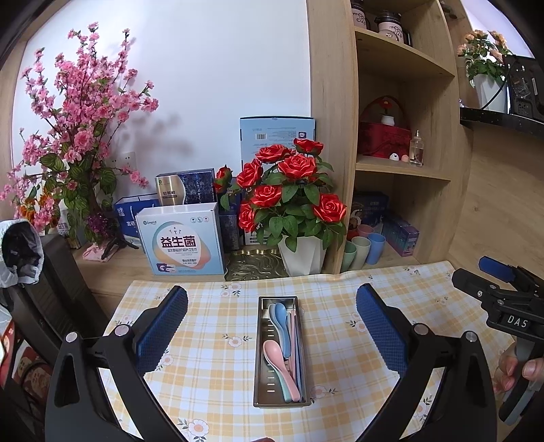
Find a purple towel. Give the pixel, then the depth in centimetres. I don't see a purple towel.
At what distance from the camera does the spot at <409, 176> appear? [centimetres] Approx. 73.2 cm.
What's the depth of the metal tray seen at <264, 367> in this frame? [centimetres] Approx. 36.0 cm.
